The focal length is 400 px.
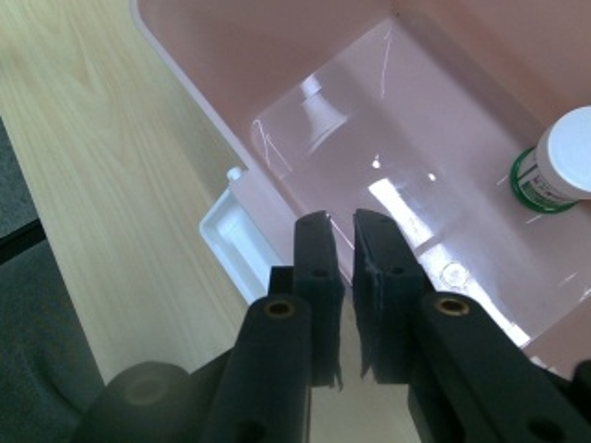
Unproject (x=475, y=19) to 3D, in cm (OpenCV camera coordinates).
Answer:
(10.3, -11.6, 22.6)

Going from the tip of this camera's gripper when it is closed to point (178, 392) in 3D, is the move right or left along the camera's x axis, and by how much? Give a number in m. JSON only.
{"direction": "left", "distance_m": 0.028}

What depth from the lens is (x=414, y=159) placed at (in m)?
0.241

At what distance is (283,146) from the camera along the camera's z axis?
0.257 m

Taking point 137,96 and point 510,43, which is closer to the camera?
point 510,43

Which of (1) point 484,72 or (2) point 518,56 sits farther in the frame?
(1) point 484,72

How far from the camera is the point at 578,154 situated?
17.3cm

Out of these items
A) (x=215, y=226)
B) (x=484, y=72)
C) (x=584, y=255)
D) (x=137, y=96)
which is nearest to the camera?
(x=215, y=226)

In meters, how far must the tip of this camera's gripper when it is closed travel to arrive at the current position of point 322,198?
0.136

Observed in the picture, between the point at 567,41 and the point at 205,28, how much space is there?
0.169 m

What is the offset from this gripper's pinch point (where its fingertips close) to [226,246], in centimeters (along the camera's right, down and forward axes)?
(-3.6, 0.3, 3.1)

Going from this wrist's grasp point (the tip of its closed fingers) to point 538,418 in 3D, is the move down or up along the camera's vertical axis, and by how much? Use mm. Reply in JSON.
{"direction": "down", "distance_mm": 18}

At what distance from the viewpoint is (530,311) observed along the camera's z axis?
0.214 meters

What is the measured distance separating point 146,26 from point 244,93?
98mm

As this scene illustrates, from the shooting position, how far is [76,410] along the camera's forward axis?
332mm

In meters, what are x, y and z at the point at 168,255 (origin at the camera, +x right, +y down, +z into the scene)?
(-0.081, 0.022, 0.259)

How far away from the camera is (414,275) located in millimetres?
77

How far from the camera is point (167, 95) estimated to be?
0.933ft

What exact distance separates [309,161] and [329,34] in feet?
0.253

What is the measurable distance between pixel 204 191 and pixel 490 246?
17.8 cm

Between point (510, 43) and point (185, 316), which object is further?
point (185, 316)

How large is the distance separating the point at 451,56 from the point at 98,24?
10.23 inches

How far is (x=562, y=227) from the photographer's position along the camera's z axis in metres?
0.219

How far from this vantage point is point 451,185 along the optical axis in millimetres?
234

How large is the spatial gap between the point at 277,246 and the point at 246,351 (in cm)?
4.3

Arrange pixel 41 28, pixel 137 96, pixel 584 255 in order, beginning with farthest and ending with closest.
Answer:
pixel 41 28 → pixel 137 96 → pixel 584 255

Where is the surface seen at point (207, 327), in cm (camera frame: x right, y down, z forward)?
(-5.3, 6.4, 24.5)
